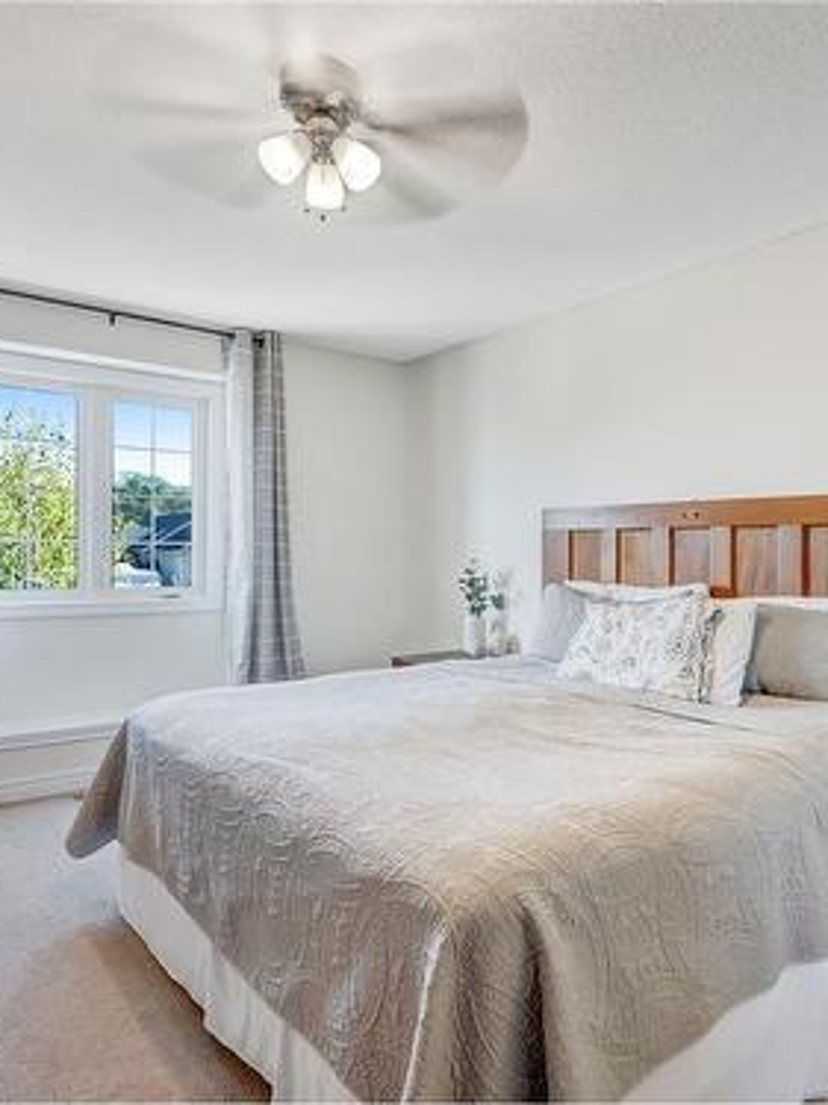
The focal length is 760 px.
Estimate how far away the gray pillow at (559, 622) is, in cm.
329.3
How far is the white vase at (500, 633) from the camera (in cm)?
421.1
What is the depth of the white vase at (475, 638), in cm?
418.4
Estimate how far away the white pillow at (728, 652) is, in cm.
251.6
